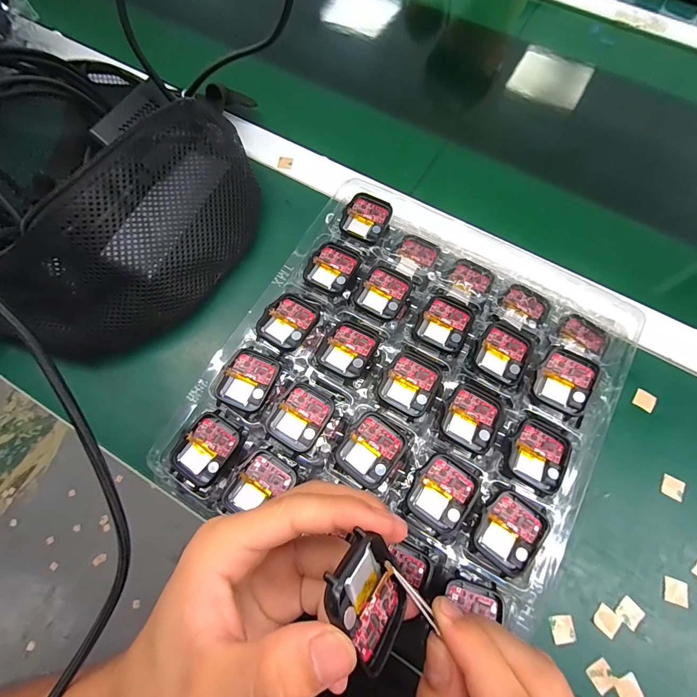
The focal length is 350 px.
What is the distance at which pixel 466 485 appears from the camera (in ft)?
0.757

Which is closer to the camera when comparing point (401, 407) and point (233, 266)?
point (401, 407)

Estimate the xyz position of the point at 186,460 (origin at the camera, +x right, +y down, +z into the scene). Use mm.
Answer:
(-111, 77, 243)

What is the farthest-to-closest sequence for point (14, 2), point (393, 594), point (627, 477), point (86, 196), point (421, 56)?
point (421, 56) → point (14, 2) → point (627, 477) → point (86, 196) → point (393, 594)

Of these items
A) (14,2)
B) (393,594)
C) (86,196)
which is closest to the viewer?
(393,594)

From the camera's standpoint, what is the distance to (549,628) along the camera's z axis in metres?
0.239

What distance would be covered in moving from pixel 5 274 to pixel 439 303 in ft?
1.028

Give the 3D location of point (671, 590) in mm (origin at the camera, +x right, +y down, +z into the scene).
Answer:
(225, 168, 247)

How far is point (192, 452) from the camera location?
0.804ft

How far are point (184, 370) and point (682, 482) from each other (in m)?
0.405

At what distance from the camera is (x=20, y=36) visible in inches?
14.80

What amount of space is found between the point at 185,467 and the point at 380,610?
15.9 centimetres

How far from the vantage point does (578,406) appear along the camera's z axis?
9.65 inches

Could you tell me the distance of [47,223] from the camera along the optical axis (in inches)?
9.27

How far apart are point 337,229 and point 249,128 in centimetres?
18.2

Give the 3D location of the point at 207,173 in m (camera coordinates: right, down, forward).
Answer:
(-0.115, -0.143, 0.290)

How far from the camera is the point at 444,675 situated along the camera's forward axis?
14.5cm

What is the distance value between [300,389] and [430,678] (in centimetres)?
16.7

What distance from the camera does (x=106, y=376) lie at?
286mm

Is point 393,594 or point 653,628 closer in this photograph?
point 393,594

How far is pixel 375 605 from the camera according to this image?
148 mm

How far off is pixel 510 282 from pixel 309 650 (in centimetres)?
27.7

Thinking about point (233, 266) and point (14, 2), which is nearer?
point (233, 266)
